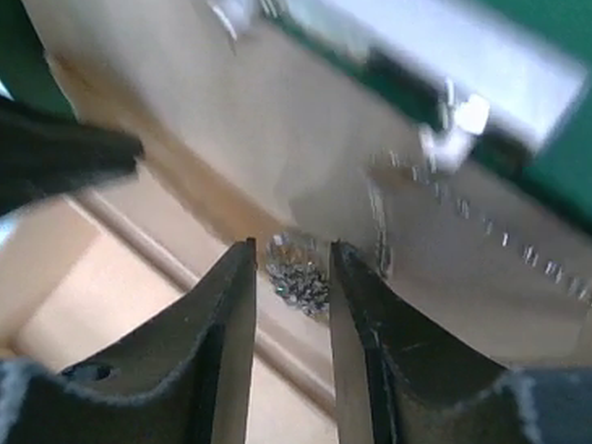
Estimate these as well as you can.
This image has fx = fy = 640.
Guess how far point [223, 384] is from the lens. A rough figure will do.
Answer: The camera is 85 mm from point [223, 384].
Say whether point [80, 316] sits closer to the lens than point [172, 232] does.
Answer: no
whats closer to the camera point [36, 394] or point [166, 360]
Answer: Point [36, 394].
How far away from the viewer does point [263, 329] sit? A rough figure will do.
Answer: That's 216 mm.
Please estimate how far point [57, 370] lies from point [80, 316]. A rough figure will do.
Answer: About 25 mm apart.
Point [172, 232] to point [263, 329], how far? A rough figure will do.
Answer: 47 mm
